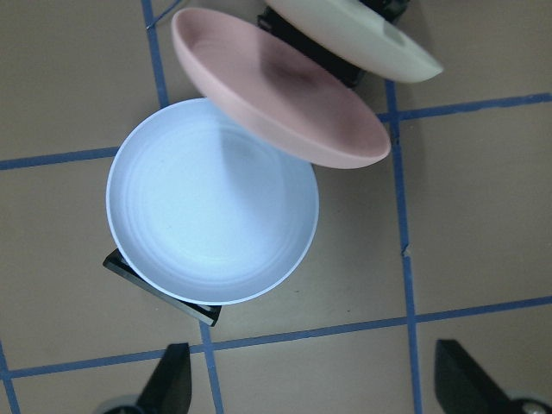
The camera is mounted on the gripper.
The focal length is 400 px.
[request] How far do you have to raise or lower the gripper, in its own frame, to point straight at the plate at pixel (213, 209)?
[reply] 2.7 cm up
[request] In which direction and by how much should the end effector translate sideways to align with the plate at pixel (213, 209)?
[reply] 8.3 cm left
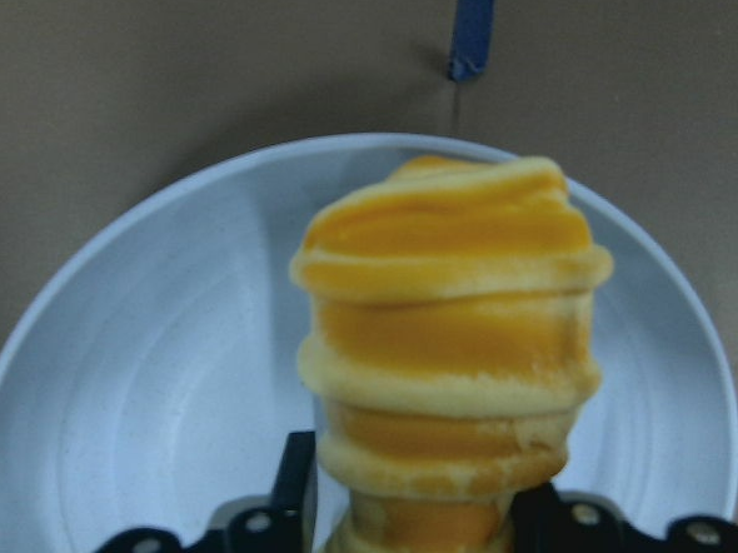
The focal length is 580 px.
[request] How far do you have to raise or lower the gripper, in its own frame, to point straight at the plate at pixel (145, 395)?
[reply] 1.8 cm up
[request] In which direction and by how much should the end effector translate sideways to align with the plate?
[reply] 7.1 cm left
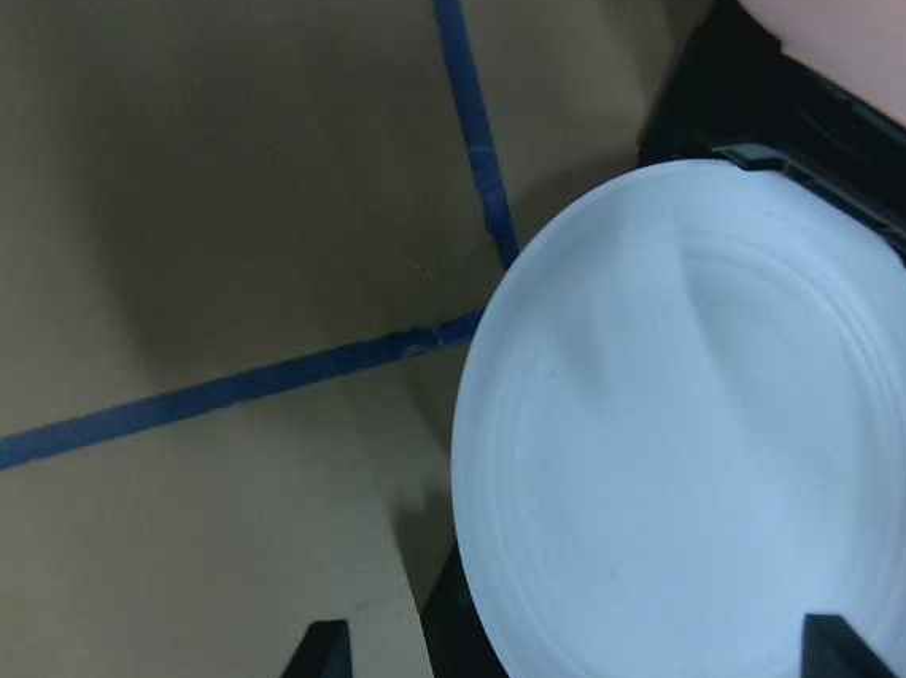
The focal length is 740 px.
[request] How far do you have to raise or lower the gripper, in its own frame, to point straight at the plate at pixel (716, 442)?
[reply] 2.0 cm up
[request] In which direction and by how much should the end effector translate sideways to align with the plate?
[reply] 6.1 cm right
